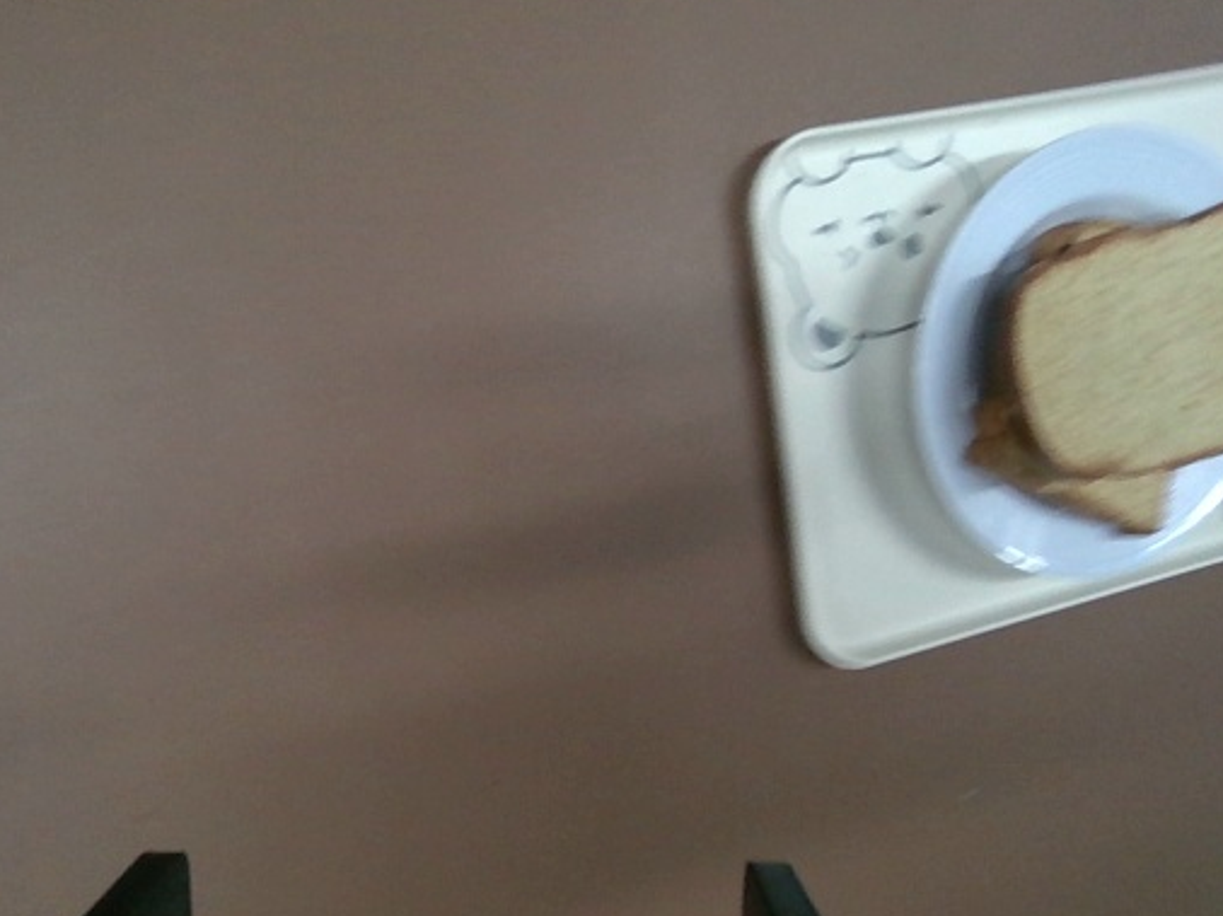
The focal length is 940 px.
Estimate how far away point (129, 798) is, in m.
0.42
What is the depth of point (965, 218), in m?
0.46
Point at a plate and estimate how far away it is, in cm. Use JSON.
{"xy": [1144, 175], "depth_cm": 48.5}
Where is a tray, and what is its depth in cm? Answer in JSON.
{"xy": [893, 581], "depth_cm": 49.6}
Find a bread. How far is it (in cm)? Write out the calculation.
Location: (1151, 356)
Endpoints: (1121, 227), (1184, 463)
Span in the image = sqrt((1184 - 1121)**2 + (463 - 227)**2) = 244 px
Physical span ~ 11.5 cm
Distance = focal length * physical span / span in the image = 940 * 11.5 / 244 = 44.3 cm
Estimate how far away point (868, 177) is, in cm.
45.5
